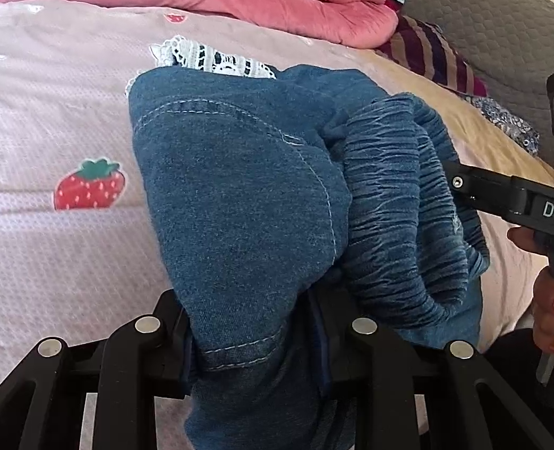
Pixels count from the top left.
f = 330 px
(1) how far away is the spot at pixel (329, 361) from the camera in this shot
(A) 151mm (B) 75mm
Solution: (B) 75mm
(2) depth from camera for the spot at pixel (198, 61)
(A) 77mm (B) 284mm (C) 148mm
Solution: (C) 148mm
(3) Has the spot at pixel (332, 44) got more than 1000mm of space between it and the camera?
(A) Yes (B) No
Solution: (B) No
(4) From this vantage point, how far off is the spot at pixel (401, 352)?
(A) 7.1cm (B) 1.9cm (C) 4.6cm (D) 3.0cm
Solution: (A) 7.1cm
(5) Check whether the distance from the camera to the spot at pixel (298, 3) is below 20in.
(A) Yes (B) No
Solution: (B) No
